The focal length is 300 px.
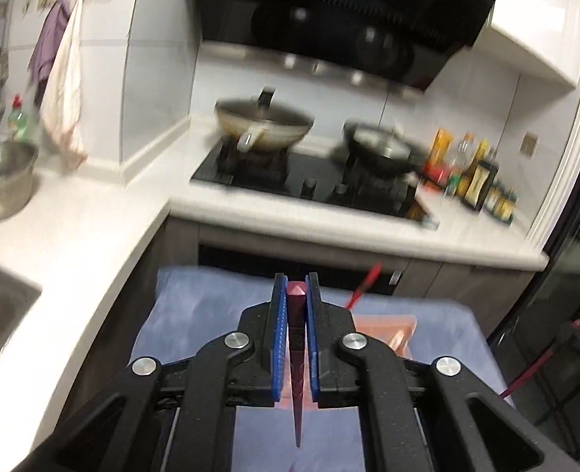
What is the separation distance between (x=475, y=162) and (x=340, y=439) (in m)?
1.132

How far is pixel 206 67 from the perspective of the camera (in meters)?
1.030

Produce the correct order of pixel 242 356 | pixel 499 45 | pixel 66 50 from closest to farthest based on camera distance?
pixel 242 356, pixel 66 50, pixel 499 45

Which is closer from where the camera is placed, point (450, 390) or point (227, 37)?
point (450, 390)

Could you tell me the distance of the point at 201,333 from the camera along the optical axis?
477mm

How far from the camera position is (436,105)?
1108mm

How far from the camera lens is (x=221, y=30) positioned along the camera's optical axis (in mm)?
865

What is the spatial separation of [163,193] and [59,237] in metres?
0.289

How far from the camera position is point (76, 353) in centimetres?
32.4

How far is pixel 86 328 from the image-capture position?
0.354 m

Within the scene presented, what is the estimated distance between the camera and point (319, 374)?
0.236ft

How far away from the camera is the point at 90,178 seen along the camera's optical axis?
25.74 inches

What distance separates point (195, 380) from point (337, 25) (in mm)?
1058

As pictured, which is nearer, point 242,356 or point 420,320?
point 242,356

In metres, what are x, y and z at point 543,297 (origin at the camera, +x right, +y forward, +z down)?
(2.095, 1.830, 0.590)

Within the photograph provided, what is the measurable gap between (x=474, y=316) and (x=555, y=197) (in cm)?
56.5

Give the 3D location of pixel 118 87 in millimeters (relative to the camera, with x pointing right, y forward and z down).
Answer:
(-394, 547, -323)

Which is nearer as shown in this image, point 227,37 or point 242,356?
point 242,356

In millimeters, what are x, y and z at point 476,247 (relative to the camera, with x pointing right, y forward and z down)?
(583, 821, 49)

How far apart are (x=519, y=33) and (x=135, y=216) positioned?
1.212m

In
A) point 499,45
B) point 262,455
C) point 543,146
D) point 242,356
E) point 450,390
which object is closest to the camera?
point 450,390

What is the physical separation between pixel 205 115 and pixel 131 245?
80.6 centimetres

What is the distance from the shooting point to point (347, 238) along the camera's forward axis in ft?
2.484
